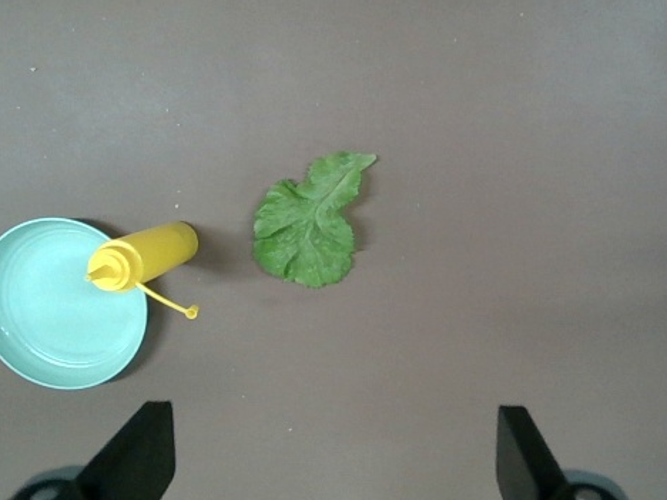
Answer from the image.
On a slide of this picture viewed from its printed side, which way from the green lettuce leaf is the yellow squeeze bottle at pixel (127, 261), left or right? Left.
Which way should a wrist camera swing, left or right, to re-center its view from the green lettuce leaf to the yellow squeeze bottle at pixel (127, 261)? Left.
